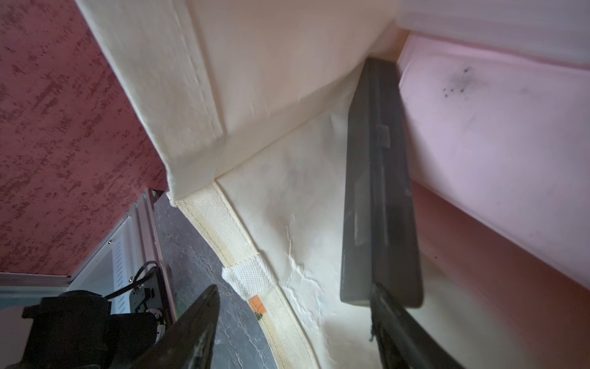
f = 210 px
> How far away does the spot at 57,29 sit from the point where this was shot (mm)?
About 309 millimetres from the camera.
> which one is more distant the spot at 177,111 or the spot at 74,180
The spot at 74,180 is the farther one.
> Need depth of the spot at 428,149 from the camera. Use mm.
I'd say 148 millimetres.
